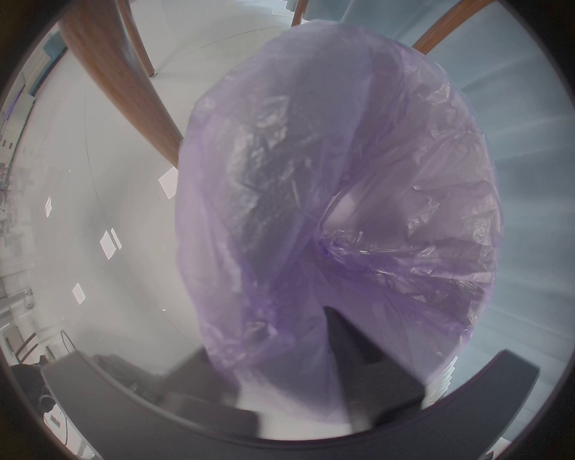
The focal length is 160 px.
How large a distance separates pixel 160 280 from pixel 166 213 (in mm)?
150

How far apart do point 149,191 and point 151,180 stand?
0.023 metres

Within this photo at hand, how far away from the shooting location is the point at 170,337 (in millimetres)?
269

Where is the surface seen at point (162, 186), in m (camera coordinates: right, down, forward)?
(-0.257, -0.091, 0.258)

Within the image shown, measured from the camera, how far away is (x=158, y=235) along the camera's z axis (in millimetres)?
270

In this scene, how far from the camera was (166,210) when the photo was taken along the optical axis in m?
0.266

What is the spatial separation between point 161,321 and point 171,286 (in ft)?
0.340

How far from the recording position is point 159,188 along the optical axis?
258 millimetres

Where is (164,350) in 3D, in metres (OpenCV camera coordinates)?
(-0.304, 0.299, 0.256)

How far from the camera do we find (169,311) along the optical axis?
10.82 inches

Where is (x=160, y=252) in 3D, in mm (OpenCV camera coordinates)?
(-270, 48, 272)

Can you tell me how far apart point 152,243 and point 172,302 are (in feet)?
0.458

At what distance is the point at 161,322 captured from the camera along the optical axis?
0.268 m

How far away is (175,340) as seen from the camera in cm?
27.1

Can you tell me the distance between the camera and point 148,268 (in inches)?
10.62

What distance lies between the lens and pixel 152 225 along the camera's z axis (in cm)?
26.8
